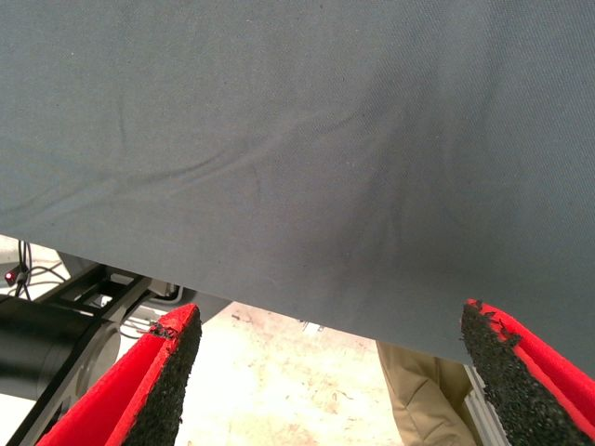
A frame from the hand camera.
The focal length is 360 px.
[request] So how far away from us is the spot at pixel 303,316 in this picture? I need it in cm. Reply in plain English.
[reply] The estimated depth of the spot at pixel 303,316 from the camera is 25.7 centimetres.
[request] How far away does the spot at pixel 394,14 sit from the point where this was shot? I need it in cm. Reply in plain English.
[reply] The distance between the lens and the spot at pixel 394,14 is 17.4 centimetres.
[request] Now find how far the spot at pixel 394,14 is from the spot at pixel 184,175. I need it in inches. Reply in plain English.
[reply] The distance separating the spot at pixel 184,175 and the spot at pixel 394,14 is roughly 5.6 inches.
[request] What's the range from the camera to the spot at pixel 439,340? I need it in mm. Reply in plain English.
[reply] Measured from the camera, the spot at pixel 439,340 is 261 millimetres away.
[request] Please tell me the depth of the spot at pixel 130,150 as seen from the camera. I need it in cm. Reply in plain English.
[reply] Along the camera's viewing axis, the spot at pixel 130,150 is 20.7 centimetres out.
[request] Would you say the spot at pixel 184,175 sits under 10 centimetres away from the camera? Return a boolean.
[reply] False
